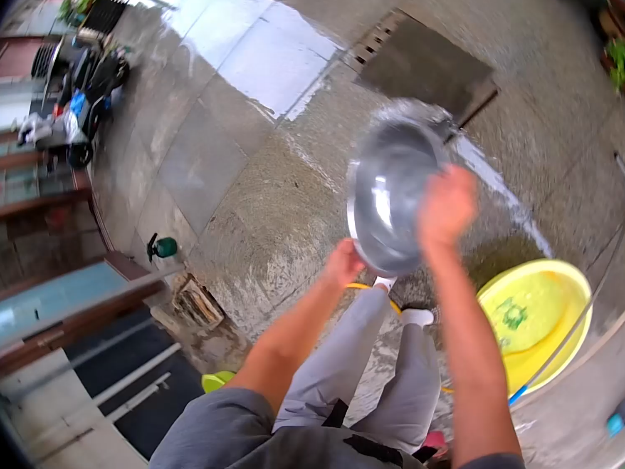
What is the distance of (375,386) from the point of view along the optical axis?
117.8 cm

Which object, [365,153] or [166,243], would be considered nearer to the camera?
[365,153]

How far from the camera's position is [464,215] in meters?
0.308

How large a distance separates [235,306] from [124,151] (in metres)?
1.784

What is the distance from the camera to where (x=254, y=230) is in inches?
49.94

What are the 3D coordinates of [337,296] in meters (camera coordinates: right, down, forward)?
(0.052, 0.131, 0.526)

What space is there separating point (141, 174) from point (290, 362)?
6.246ft

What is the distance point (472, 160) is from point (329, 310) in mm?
788

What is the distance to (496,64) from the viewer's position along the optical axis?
66.1 cm

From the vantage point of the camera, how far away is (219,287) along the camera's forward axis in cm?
144.9

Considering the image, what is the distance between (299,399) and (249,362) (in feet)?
0.685

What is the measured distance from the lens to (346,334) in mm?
629

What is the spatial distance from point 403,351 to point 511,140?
0.905 meters

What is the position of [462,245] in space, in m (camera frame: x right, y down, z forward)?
(0.607, 0.050, 0.916)

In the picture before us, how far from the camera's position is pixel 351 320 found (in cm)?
70.0

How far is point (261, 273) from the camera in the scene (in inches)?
51.16

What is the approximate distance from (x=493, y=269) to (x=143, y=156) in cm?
230.8

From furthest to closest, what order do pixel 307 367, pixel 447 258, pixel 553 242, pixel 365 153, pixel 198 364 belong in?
1. pixel 198 364
2. pixel 553 242
3. pixel 365 153
4. pixel 307 367
5. pixel 447 258

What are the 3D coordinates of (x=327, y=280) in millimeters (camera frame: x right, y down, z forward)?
(30, 95, 518)

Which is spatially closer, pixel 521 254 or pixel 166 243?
pixel 521 254

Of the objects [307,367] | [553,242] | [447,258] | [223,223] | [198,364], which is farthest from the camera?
[198,364]

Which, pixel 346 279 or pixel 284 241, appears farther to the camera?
pixel 284 241

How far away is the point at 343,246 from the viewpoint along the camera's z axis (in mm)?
605
